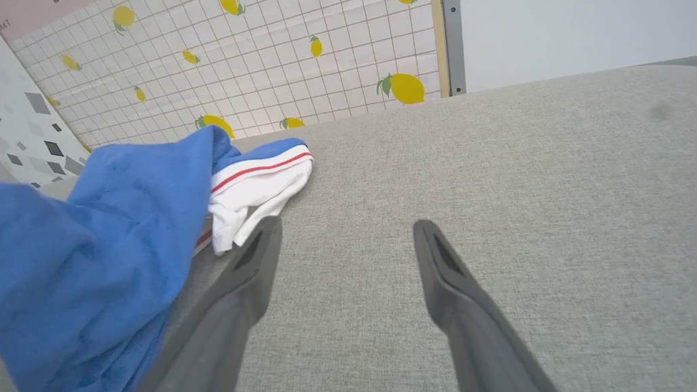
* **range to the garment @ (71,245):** 16.4 cm
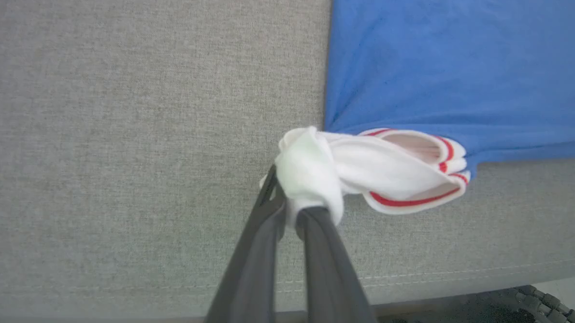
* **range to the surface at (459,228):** 16.2 cm
